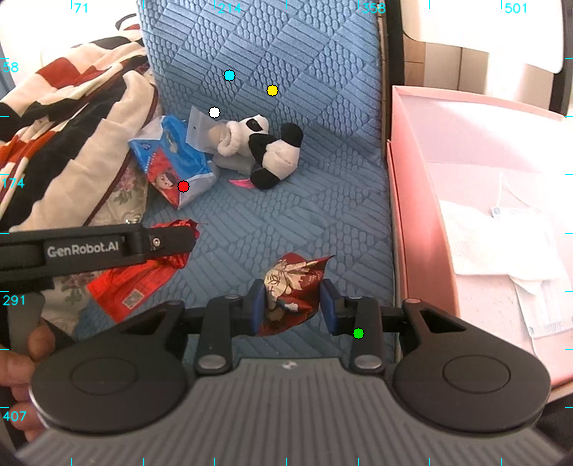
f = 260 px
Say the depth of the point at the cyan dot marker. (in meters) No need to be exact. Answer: 0.35 m
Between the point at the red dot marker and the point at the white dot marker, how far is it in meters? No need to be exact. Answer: 0.14 m
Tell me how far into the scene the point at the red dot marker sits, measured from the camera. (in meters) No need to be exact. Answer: 0.35 m
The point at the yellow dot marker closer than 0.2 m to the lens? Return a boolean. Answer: false
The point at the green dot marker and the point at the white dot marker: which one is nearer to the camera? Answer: the point at the green dot marker
